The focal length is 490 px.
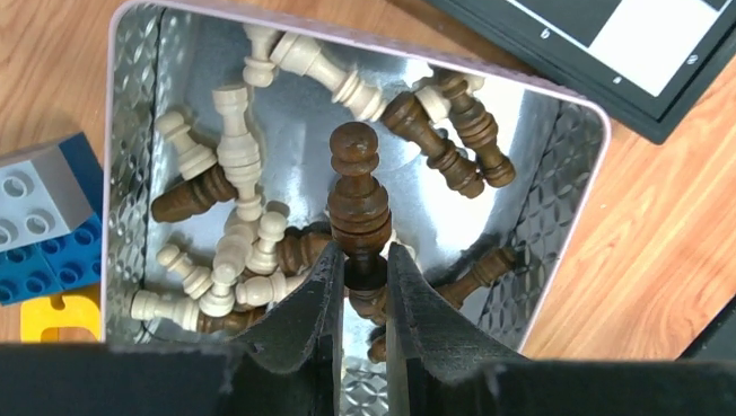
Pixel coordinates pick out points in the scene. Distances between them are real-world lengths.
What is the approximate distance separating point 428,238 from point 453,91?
0.079 m

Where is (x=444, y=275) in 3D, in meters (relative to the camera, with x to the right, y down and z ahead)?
(0.038, 0.034, 0.245)

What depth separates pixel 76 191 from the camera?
0.200 meters

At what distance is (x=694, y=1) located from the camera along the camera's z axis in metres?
0.178

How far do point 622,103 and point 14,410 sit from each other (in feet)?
0.688

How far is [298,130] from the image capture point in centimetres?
21.3

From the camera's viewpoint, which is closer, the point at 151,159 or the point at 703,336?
the point at 151,159

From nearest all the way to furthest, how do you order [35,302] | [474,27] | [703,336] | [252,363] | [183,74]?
[252,363] < [474,27] < [183,74] < [35,302] < [703,336]

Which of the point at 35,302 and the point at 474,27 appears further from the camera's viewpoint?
the point at 35,302

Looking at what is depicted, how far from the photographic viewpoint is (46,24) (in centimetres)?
19.5

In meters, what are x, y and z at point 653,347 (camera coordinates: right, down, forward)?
(0.160, 0.078, 0.272)

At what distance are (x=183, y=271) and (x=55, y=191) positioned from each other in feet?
0.206

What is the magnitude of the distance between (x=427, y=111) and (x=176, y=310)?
0.148 meters

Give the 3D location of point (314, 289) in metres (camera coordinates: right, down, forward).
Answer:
(-0.011, 0.017, 0.103)

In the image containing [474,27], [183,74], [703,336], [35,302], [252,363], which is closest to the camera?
[252,363]

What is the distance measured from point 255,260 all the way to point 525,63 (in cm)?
14.1

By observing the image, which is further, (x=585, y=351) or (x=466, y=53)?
(x=585, y=351)

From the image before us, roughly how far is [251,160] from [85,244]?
0.271 feet

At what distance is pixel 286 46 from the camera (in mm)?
180

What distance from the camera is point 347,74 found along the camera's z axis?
0.190 metres

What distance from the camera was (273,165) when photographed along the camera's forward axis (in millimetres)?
220

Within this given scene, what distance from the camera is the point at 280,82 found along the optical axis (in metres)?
0.203

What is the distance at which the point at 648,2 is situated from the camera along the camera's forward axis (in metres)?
0.177
